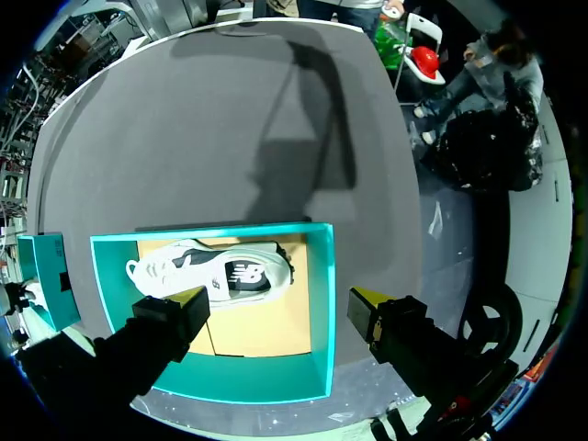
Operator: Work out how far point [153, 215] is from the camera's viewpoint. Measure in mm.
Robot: 332 millimeters.
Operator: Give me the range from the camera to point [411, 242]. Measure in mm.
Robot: 383 millimeters.
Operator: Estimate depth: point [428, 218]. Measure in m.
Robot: 1.270 meters.
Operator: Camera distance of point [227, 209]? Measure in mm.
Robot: 347 millimeters.
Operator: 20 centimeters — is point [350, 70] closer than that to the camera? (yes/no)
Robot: No.
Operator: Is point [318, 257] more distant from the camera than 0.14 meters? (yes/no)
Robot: Yes.
